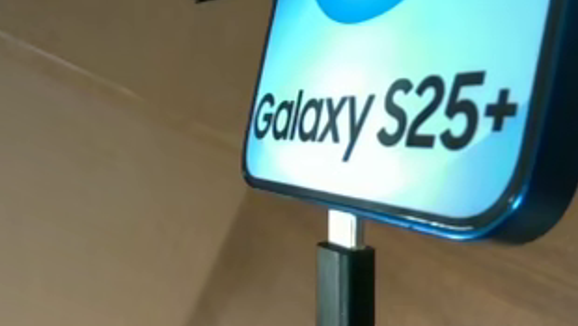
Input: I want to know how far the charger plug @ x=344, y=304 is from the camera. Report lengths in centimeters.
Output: 8.8 cm
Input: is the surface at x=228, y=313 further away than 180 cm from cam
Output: No
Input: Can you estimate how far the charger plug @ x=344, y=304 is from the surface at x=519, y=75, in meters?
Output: 0.043 m
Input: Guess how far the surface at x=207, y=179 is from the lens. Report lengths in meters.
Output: 0.873 m
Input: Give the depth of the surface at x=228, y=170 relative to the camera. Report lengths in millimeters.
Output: 879 mm
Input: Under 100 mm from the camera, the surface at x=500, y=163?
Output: Yes
